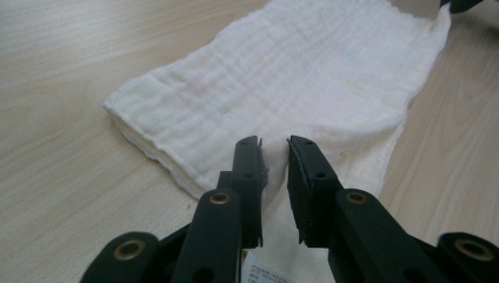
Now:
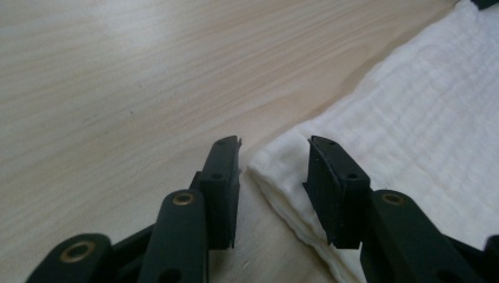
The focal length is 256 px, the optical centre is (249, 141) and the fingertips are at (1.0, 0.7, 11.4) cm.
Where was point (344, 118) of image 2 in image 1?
[188, 60]
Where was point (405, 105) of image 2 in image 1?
[243, 51]
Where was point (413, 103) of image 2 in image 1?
[251, 49]
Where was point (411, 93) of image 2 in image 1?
[249, 42]
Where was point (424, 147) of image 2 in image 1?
[259, 82]
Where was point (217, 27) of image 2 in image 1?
out of view
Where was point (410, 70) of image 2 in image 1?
[251, 26]
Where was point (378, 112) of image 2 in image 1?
[219, 56]
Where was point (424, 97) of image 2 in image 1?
[261, 45]
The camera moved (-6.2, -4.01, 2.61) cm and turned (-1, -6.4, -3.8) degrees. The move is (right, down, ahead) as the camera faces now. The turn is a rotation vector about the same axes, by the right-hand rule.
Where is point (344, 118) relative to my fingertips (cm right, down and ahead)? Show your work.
Same point in image 1: (188, 60)
Lens distortion: small
With the camera's turn undone = (188, 60) rotated by (1, 6.4, 3.8) degrees = (223, 54)
Disparity in x = 223 - 344 = -121 px
Pixels from centre = 223 - 249 = -26 px
Depth = (focal length * move right - pixels from centre * move ahead) / disparity = (256 * (-6.2) - (-26) * 2.61) / (-121) = (-1587.2 - (-67.86)) / (-121) = -1519.34 / (-121) = 12.6 cm
Right of the camera = (x - centre x) * depth / focal length = (344 - 249) * 12.6 / 256 = 4.7 cm
Down from the camera = (y - centre y) * depth / focal length = (118 - 141) * 12.6 / 256 = -1.1 cm
Offset = (right, down, depth) - fingertips = (4.7, -1.1, 12.6) - (1.0, 0.7, 11.4) = (3.7, -1.8, 1.2) cm
Between the fingers? no
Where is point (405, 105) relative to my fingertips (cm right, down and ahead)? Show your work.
Same point in image 1: (243, 51)
Lens distortion: small
With the camera's turn undone = (243, 51) rotated by (1, 6.4, 3.8) degrees = (278, 46)
Disparity in x = 278 - 405 = -127 px
Pixels from centre = 278 - 249 = 29 px
Depth = (focal length * move right - pixels from centre * move ahead) / disparity = (256 * (-6.2) - 29 * 2.61) / (-127) = (-1587.2 - 75.69) / (-127) = -1662.89 / (-127) = 13.1 cm
Right of the camera = (x - centre x) * depth / focal length = (405 - 249) * 13.1 / 256 = 8.0 cm
Down from the camera = (y - centre y) * depth / focal length = (105 - 141) * 13.1 / 256 = -1.8 cm
Offset = (right, down, depth) - fingertips = (8.0, -1.8, 13.1) - (1.0, 0.7, 11.4) = (7.0, -2.5, 1.7) cm
Between the fingers? no
